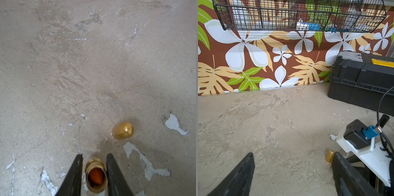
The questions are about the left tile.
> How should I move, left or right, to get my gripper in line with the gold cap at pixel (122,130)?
right
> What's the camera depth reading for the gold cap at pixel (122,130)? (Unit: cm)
roughly 11.5cm
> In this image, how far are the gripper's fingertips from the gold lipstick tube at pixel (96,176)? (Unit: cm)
roughly 1.4cm
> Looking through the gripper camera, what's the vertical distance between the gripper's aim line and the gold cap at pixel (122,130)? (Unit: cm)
up 0.7cm
